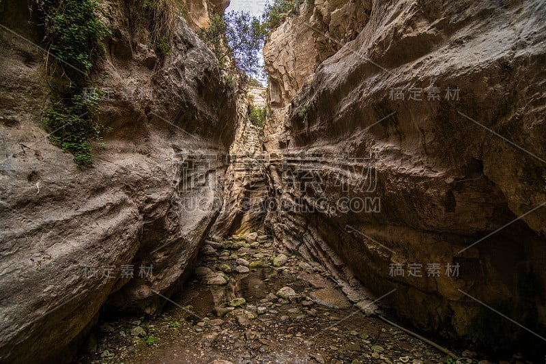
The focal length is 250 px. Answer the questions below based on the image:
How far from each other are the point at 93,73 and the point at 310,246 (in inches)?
312

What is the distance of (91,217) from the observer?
3.28 m

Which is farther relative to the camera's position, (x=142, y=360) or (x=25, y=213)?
(x=142, y=360)

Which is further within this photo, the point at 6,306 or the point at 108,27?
the point at 108,27

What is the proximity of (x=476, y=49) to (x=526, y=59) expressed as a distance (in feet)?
2.08

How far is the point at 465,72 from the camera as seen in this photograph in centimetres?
297

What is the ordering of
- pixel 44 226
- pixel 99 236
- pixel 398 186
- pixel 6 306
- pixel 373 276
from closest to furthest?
pixel 6 306 → pixel 44 226 → pixel 99 236 → pixel 398 186 → pixel 373 276

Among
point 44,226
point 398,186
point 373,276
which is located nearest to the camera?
point 44,226

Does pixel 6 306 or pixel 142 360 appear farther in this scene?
pixel 142 360

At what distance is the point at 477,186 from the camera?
11.2 ft

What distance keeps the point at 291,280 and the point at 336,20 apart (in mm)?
9271

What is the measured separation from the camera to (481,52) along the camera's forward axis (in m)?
2.90

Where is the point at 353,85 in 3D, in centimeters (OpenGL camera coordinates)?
(185, 222, -586)

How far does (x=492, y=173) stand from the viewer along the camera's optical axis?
311cm

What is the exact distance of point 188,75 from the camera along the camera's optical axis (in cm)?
593

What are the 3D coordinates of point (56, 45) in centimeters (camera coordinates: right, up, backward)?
(-273, 173, -321)

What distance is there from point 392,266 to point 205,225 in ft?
14.6

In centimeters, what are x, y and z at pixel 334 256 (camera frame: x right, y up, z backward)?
(189, -230, -787)

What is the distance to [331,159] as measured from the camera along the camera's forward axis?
7328 millimetres

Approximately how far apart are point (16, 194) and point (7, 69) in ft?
4.86

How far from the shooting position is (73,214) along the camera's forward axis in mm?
3047

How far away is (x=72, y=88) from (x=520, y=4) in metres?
5.45

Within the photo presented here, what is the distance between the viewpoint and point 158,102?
16.8 feet
